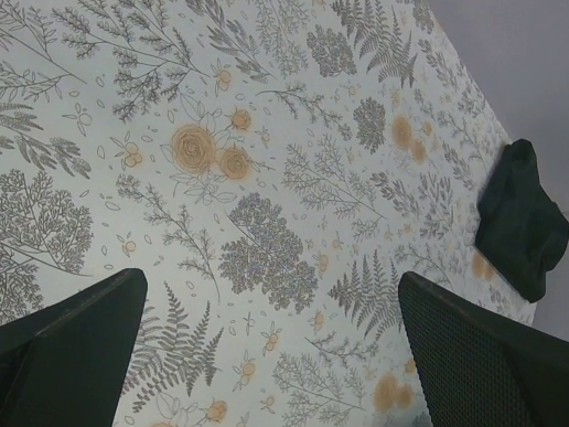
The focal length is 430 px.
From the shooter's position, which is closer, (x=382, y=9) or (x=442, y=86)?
(x=382, y=9)

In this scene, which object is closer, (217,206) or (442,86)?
(217,206)

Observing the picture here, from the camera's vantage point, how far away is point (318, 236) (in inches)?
17.25

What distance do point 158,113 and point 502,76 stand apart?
55.0cm

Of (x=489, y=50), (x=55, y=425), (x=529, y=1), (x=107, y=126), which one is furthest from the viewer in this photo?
(x=489, y=50)

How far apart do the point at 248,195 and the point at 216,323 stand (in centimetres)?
11.4

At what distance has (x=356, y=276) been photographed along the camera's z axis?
0.48 meters

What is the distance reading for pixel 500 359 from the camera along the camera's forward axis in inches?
3.27

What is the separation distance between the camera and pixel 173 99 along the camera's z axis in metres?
0.34

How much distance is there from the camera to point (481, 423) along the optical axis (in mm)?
90

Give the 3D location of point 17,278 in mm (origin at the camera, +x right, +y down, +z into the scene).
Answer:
(-169, 41, 266)

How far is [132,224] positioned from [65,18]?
146 mm

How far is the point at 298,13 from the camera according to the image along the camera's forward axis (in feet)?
1.39

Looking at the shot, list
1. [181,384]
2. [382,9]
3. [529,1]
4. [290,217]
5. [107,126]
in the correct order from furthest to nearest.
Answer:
[529,1] → [382,9] → [290,217] → [181,384] → [107,126]

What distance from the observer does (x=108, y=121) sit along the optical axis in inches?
12.01

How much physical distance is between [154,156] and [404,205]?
0.32 meters

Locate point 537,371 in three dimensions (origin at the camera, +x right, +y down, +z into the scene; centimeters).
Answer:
(4.2, 2.6, 7.1)

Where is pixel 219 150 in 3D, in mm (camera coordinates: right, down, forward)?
(-54, -53, 365)

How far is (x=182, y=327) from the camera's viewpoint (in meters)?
0.34

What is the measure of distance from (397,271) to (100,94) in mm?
379

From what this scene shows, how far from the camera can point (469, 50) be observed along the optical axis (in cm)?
62.7

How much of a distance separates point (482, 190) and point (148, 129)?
20.88 inches

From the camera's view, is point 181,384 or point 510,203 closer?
point 181,384
